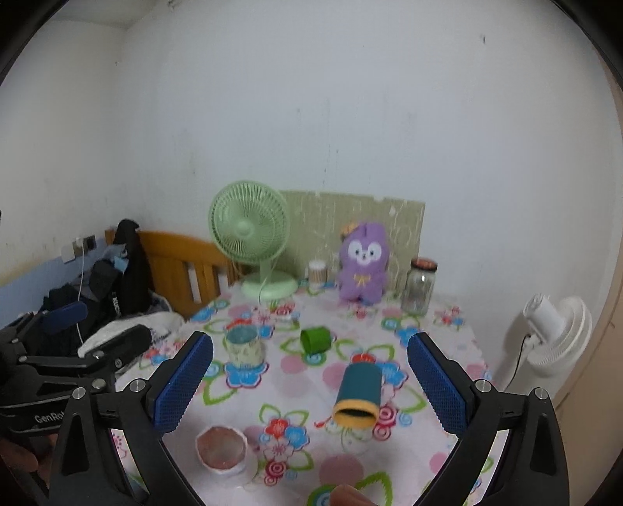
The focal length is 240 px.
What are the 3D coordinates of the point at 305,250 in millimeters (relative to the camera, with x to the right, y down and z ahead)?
(-14, -51, 763)

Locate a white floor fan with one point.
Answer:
[549,335]

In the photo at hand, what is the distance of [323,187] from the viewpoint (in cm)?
68.0

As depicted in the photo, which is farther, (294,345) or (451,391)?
(294,345)

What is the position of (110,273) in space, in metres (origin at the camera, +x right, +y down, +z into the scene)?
(-0.834, 0.027, 0.750)

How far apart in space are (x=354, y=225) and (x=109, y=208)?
4.303 feet

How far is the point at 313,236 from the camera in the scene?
0.741 meters

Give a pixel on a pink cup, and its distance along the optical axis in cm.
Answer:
(223, 452), 19.4 cm

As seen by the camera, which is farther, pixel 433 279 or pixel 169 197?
pixel 169 197

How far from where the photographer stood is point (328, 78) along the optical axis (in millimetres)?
551

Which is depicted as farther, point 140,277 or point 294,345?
point 140,277

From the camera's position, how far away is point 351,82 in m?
0.541

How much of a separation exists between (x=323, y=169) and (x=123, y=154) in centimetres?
102.4

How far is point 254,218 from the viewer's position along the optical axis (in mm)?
540

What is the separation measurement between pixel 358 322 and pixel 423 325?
16.6cm

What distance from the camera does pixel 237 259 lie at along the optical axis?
1.977ft

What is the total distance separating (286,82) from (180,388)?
800 millimetres

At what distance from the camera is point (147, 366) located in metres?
0.371

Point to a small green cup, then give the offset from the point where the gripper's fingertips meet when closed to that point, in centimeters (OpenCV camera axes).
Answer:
(315, 339), offset (1.1, 10.3, 31.1)

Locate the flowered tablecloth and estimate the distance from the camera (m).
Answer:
(296, 393), 0.360 m

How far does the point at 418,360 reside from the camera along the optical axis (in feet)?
0.317
